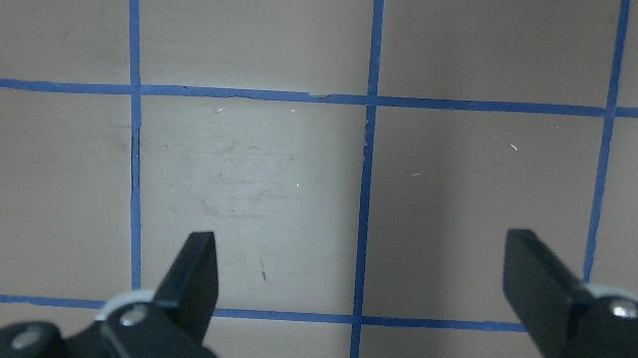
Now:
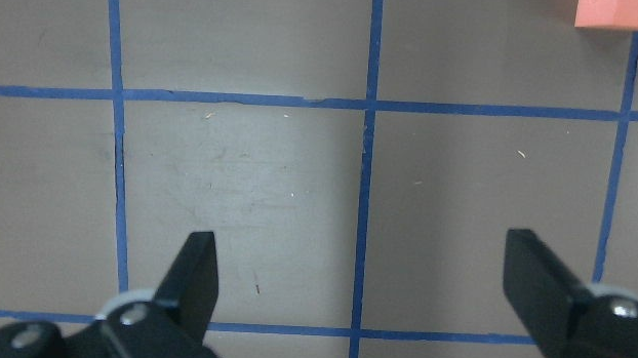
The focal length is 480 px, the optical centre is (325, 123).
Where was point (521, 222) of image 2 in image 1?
[515, 213]
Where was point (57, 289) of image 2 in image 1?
[74, 275]
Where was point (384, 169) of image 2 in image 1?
[384, 162]
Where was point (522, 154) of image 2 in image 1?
[515, 147]
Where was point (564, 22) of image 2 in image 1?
[553, 24]
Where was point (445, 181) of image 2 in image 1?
[442, 173]
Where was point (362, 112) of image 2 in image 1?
[363, 107]
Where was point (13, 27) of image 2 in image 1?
[40, 26]
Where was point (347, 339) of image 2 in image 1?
[349, 325]
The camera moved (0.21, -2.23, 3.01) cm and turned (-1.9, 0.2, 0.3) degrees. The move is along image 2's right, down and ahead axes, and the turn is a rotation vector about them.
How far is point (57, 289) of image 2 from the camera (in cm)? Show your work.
Same point in image 1: (74, 275)
Lens distortion: small
Corrected for the turn = (74, 275) rotated by (1.9, -0.2, -0.3) degrees = (75, 259)
Shift in y = 259 - 289 = -30 px
Pixels from centre = 259 - 123 = 136 px
Depth = (focal length × move down - pixels from centre × move ahead) / shift = (480 × (-2.23) - 136 × 3.01) / (-30) = (-1070.4 - 409.36) / (-30) = -1479.76 / (-30) = 49.3 cm
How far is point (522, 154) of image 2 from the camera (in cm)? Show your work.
Same point in image 1: (515, 147)
Lens distortion: small
Corrected for the turn = (515, 147) rotated by (1.9, -0.2, -0.3) degrees = (513, 130)
Shift in y = 130 - 154 = -24 px
Pixels from centre = 130 - 123 = 7 px
Depth = (focal length × move down - pixels from centre × move ahead) / shift = (480 × (-2.23) - 7 × 3.01) / (-24) = (-1070.4 - 21.07) / (-24) = -1091.47 / (-24) = 45.5 cm
